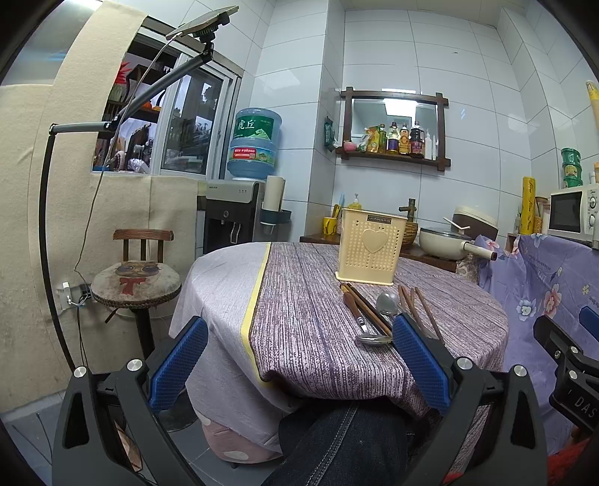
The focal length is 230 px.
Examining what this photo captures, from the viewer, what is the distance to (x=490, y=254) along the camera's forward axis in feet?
2.21

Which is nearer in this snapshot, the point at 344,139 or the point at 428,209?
the point at 428,209

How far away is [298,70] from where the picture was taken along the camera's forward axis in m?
1.10

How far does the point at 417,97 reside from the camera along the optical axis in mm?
1143

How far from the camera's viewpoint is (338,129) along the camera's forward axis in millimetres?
1443

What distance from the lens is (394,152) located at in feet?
4.10

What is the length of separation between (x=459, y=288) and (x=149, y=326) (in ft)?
3.18

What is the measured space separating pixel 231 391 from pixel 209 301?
0.13m

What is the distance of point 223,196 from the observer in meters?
1.07

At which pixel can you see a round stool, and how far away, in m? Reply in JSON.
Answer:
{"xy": [136, 284], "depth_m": 0.534}

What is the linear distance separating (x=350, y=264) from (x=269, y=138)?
2.902ft

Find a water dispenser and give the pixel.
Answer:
(234, 213)

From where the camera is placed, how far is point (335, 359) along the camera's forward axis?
215 mm

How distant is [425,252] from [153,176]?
1335 millimetres

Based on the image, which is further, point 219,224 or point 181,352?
point 219,224

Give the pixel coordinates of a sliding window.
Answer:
[195, 123]

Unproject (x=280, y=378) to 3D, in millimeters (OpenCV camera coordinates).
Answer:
(-20, 133, 213)

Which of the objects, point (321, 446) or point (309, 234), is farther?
point (309, 234)

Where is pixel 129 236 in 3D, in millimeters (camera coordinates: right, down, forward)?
(-655, -58, 705)

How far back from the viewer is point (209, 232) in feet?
3.80
